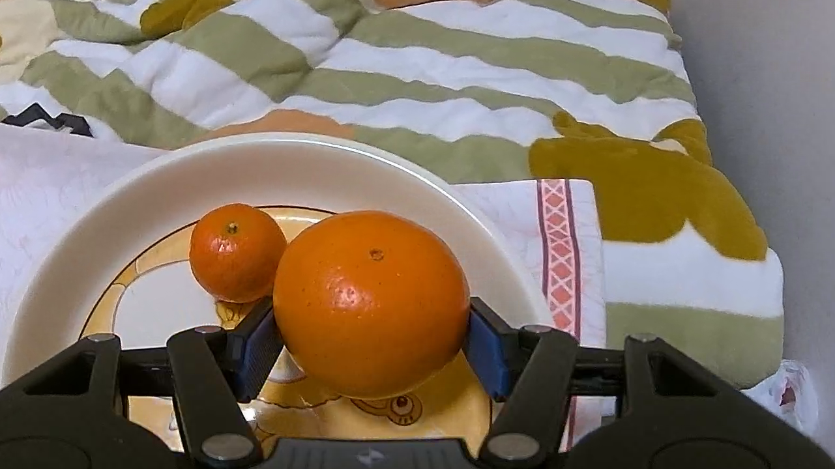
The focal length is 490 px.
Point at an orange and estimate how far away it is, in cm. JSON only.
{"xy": [370, 291], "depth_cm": 11.4}
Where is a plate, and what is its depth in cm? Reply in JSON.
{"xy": [117, 273], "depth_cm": 18.6}
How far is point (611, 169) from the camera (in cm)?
36.1
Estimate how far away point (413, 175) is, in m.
0.19
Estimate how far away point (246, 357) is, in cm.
10.2
